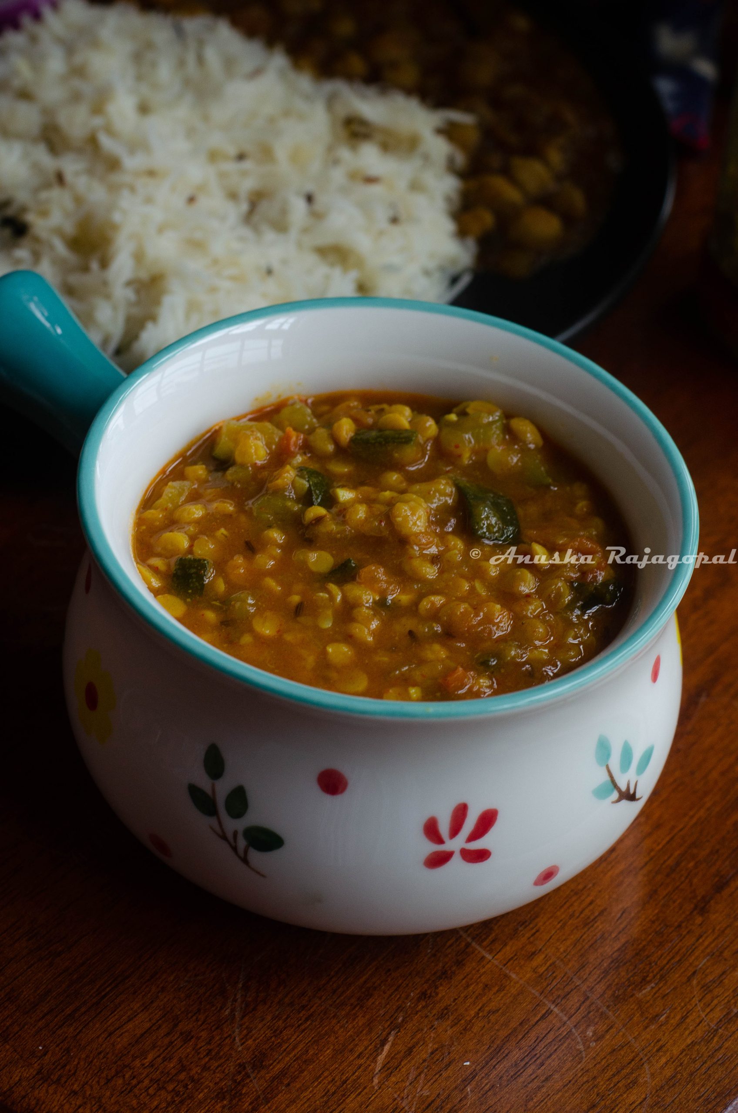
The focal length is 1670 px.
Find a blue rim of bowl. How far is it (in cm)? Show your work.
Location: (362, 702)
Edges: (82, 507), (692, 564)
Size in pixels = √((692 − 82)² + (564 − 507)²) = 613 px
Real size ≈ 11.6 cm
Depth = focal length × real size ÷ size in pixels = 1670 × 11.6 ÷ 613 = 31.6 cm
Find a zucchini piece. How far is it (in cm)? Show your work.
Location: (489, 513)
Edges: (457, 479), (516, 542)
Size in pixels = √((516 − 457)² + (542 − 479)²) = 86 px
Real size ≈ 2.0 cm
Depth = focal length × real size ÷ size in pixels = 1670 × 2.0 ÷ 86 = 38.8 cm
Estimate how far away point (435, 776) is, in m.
0.32
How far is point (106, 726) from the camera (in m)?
0.34
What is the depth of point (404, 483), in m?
0.39
